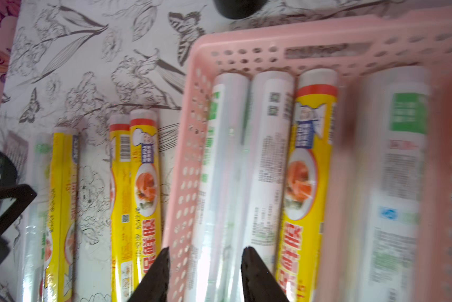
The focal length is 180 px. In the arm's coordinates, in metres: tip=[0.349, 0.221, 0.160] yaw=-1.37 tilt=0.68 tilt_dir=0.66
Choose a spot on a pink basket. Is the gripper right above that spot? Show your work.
Pink basket: at (258, 55)
Where the gripper would land: (241, 221)
Offset right in the picture ~ 0.024 m
Offset up in the picture ~ 0.158 m
Picture right, in the arm's axes = (cos(yaw), sin(yaw)) = (cos(-1.37), sin(-1.37)) = (0.199, -0.980)
Picture up, in the arm's axes = (-sin(yaw), cos(yaw)) = (0.980, 0.199)
Move = offset right * picture right + offset up * picture up = 0.024 * (0.199, -0.980) + 0.158 * (0.980, 0.199) = (0.160, 0.008) m
Target = tip + move = (0.349, 0.221) + (0.160, 0.008) = (0.509, 0.229) m
Distance to move = sqrt(0.160**2 + 0.008**2) = 0.160 m
Lined up (within 0.02 m)? 0.160 >= 0.02, so no
